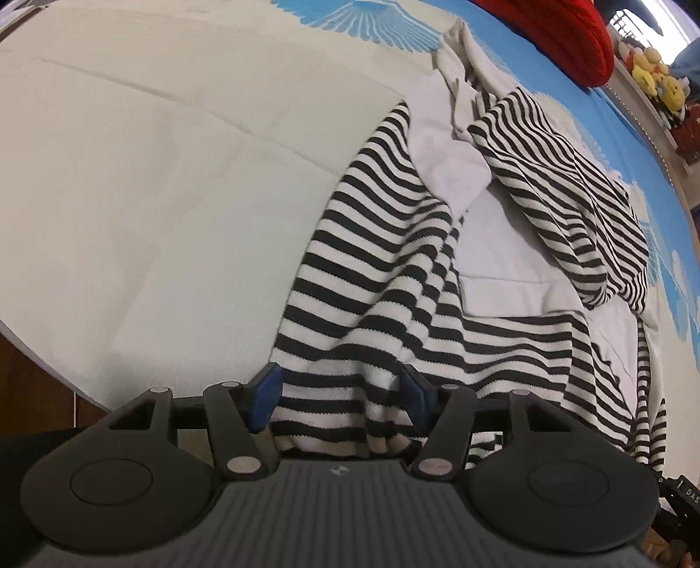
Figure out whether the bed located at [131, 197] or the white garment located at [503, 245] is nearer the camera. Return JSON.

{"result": "bed"}

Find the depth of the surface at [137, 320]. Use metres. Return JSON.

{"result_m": 0.147}

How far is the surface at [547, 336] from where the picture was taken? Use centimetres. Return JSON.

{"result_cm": 21.9}

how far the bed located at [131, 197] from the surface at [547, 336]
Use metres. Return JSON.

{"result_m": 0.310}

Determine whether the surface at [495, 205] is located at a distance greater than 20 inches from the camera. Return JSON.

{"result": false}

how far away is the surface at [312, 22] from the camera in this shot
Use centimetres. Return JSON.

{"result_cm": 26.4}

